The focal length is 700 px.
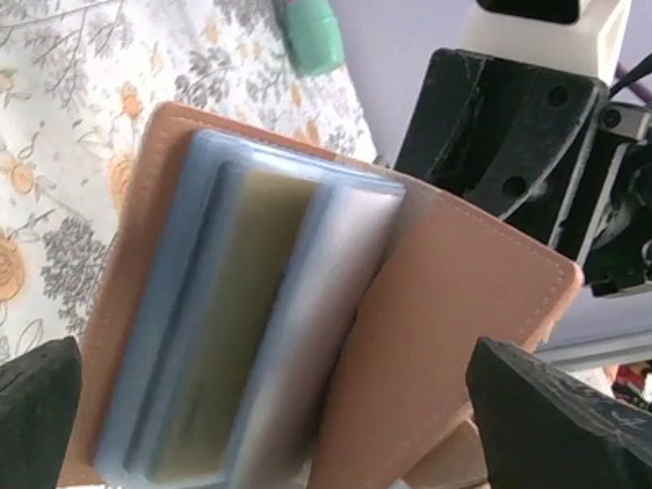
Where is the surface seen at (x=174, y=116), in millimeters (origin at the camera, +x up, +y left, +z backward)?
(30, 36, -164)

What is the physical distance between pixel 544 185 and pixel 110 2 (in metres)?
0.26

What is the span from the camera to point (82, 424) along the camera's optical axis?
15.6 centimetres

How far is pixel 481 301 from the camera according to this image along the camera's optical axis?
6.28 inches

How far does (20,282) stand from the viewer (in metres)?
0.26

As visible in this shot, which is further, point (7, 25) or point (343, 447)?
point (7, 25)

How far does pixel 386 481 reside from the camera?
159 mm

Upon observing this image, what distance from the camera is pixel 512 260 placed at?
0.521ft

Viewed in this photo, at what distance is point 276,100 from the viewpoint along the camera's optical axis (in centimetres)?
57.0

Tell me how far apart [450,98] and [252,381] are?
13.5 cm

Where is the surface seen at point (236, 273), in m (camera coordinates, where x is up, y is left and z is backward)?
(-0.007, 0.020, -0.155)

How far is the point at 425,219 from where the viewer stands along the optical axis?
0.17 metres

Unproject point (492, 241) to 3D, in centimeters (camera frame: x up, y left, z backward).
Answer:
(0.1, -3.8, -16.3)

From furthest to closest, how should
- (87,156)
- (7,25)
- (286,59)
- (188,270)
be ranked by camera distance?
(286,59), (87,156), (7,25), (188,270)

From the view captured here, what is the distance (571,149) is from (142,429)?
6.61 inches

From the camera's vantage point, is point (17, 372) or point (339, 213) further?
point (339, 213)

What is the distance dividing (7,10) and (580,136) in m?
0.24

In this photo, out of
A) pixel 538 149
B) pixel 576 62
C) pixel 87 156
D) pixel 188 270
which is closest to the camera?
pixel 188 270

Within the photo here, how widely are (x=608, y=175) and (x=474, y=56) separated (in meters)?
0.06

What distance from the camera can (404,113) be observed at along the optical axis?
0.82 meters

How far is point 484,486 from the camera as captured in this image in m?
0.17

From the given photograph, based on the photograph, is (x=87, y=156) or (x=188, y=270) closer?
(x=188, y=270)

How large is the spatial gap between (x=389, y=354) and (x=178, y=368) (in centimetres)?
5.0
